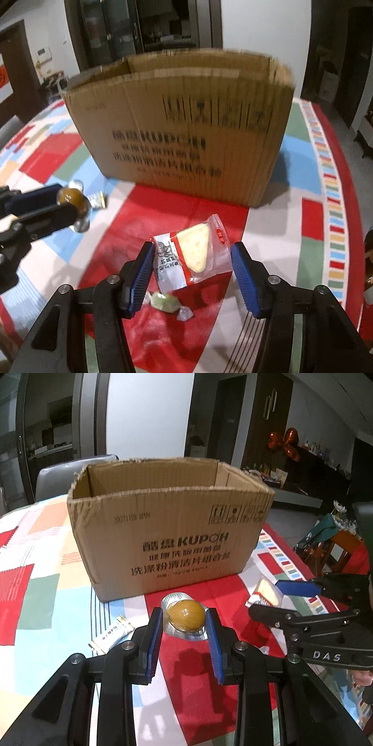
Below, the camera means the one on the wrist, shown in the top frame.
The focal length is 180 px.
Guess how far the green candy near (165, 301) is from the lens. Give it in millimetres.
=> Looks like 137 mm.
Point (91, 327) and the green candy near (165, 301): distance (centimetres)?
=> Straight line: 9.5 cm.
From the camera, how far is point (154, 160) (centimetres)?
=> Point (154, 160) sits about 18.9 cm away.
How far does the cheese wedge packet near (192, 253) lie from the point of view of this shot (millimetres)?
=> Approximately 110 mm.
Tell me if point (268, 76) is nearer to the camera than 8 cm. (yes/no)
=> no
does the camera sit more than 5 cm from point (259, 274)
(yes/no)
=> yes
